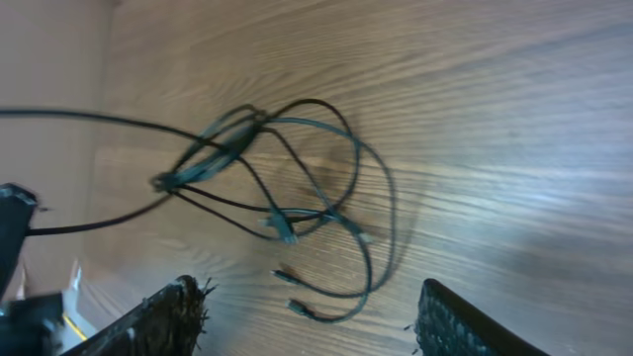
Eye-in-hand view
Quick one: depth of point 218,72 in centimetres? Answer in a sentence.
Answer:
Point 218,72 is at a depth of 54.9 centimeters.
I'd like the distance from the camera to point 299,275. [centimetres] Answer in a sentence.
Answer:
In camera coordinates, point 299,275 has a depth of 41.2 centimeters.
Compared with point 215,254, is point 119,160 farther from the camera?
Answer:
yep
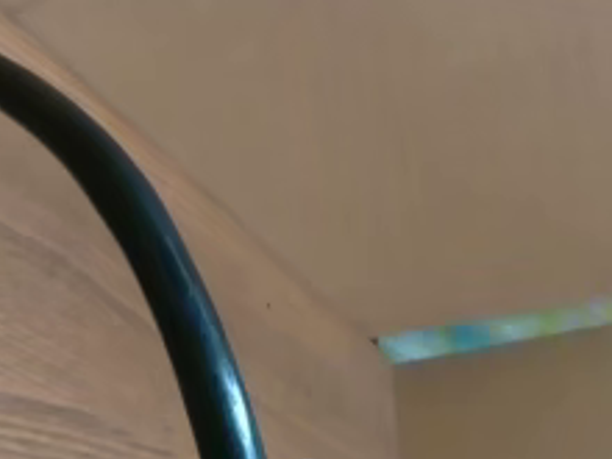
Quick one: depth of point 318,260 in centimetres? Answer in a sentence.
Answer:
Point 318,260 is at a depth of 97.4 centimeters.
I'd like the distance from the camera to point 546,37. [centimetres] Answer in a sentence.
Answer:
In camera coordinates, point 546,37 has a depth of 68.8 centimeters.
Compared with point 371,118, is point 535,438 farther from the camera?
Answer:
yep
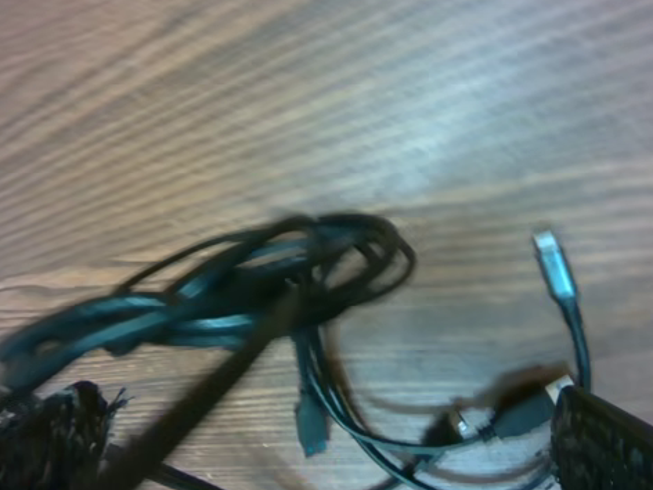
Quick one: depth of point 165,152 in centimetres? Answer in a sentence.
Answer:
Point 165,152 is at a depth of 24.5 centimeters.
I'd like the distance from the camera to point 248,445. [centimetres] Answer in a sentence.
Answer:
In camera coordinates, point 248,445 has a depth of 25.1 centimeters.
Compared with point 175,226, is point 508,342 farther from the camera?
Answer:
nope
